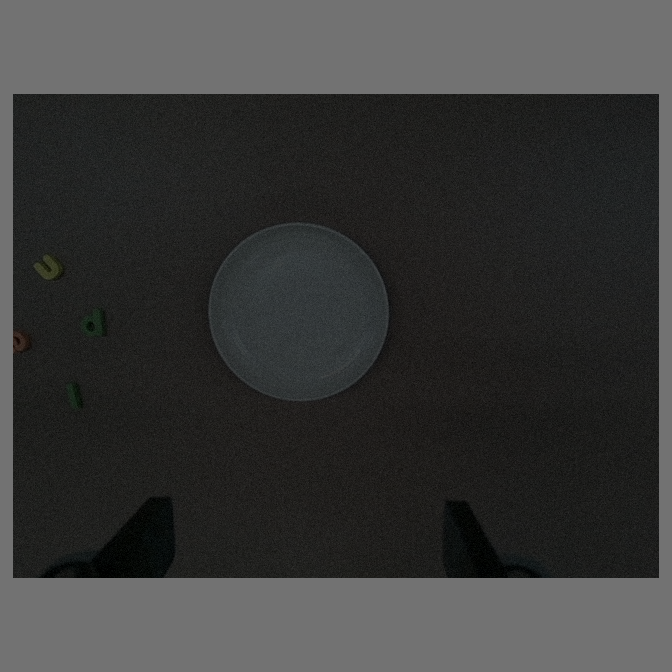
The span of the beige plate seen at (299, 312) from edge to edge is 20.1 cm.
